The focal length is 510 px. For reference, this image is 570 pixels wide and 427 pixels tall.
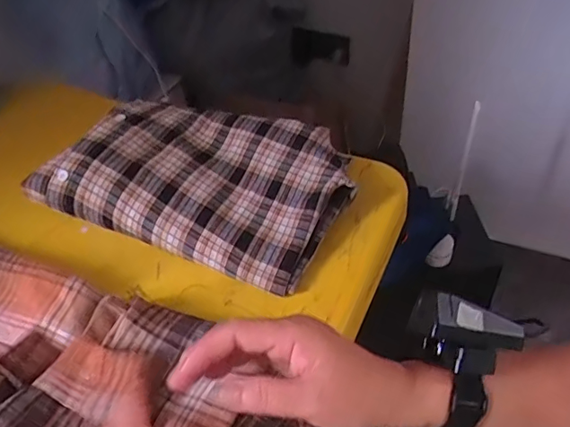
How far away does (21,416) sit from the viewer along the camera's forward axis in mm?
350

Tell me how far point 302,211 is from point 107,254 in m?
0.20

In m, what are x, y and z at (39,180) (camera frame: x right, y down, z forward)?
(-0.247, -0.033, 0.528)

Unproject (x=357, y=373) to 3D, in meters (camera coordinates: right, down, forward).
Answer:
(0.043, 0.095, 0.300)

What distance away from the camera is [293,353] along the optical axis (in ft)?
0.98

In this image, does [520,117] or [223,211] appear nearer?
[223,211]

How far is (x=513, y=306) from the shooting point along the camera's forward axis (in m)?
1.29

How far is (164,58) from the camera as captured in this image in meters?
1.43

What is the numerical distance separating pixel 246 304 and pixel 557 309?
113.0 cm

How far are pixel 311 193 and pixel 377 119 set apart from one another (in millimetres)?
1087

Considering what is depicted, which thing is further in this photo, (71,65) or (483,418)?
(71,65)

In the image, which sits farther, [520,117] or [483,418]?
[520,117]

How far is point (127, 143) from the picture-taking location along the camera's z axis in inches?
21.49

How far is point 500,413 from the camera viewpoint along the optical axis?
1.079 feet

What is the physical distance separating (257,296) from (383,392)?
172 mm

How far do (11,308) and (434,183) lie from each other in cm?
88.5

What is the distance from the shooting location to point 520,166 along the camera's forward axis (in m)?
1.03

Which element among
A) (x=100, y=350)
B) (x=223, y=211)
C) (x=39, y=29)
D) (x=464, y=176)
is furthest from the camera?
(x=464, y=176)

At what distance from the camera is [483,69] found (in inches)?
28.07

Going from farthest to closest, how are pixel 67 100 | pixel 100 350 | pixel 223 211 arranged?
pixel 67 100, pixel 223 211, pixel 100 350

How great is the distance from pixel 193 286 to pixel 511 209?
2.922 ft

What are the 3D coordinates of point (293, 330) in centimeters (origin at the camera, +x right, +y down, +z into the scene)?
(0.5, 6.9, 30.2)

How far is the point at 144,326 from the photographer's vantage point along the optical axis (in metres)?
0.41
